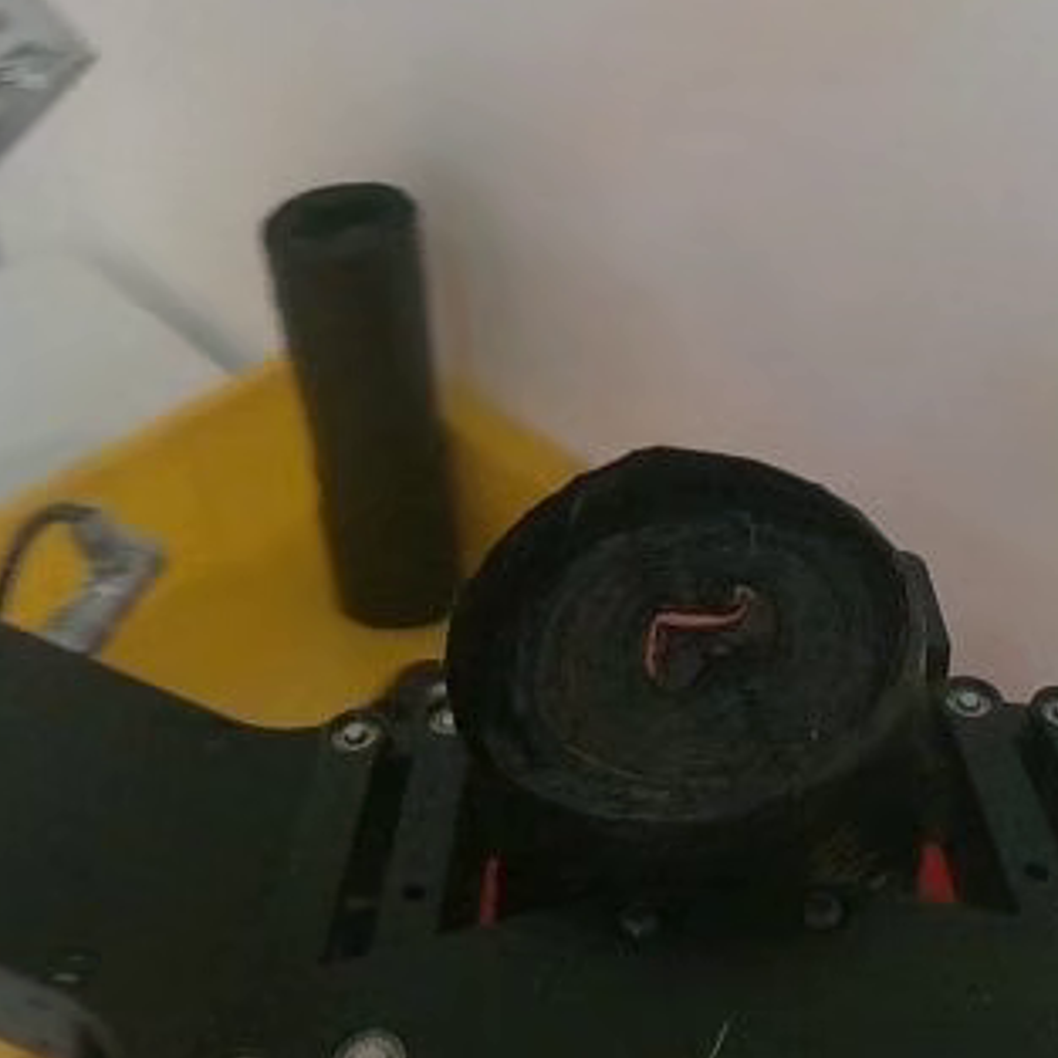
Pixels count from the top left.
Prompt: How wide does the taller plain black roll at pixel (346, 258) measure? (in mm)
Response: Just about 38 millimeters.

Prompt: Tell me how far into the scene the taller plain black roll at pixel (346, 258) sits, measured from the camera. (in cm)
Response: 37.7 centimeters, roughly.

